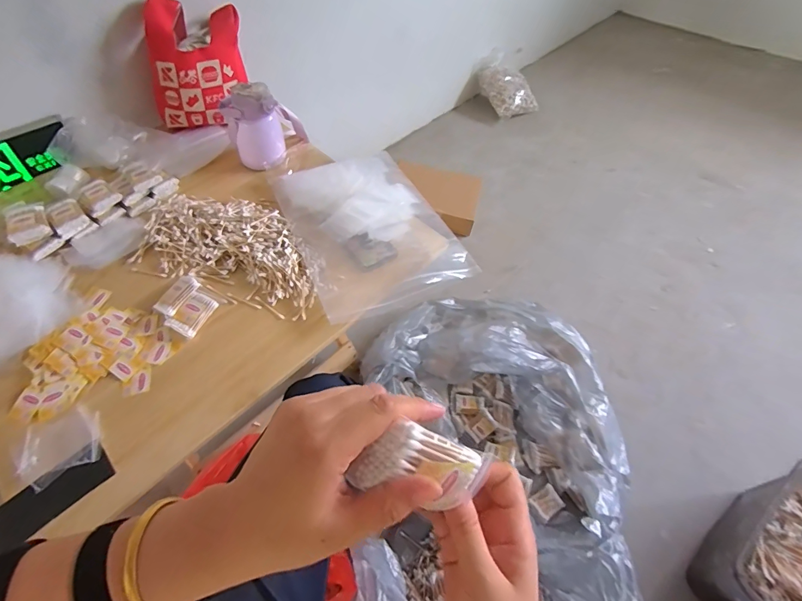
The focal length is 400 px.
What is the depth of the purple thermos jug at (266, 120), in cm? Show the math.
Edge pixels: (231, 88), (284, 157)
Physical size ≈ 19.2 cm
Size in the image = √((284 - 231)² + (157 - 88)²) = 87 px
Distance = focal length × physical size / size in the image = 400 × 19.2 / 87 = 88.3 cm
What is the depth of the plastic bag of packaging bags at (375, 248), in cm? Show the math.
Edge pixels: (344, 160), (406, 305)
Physical size ≈ 31.2 cm
Size in the image = √((406 - 344)² + (305 - 160)²) = 158 px
Distance = focal length × physical size / size in the image = 400 × 31.2 / 158 = 79.0 cm
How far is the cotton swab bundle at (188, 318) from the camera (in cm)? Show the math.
Edge pixels: (205, 294), (175, 332)
Physical size ≈ 8.1 cm
Size in the image = √((205 - 175)² + (332 - 294)²) = 48 px
Distance = focal length × physical size / size in the image = 400 × 8.1 / 48 = 67.5 cm
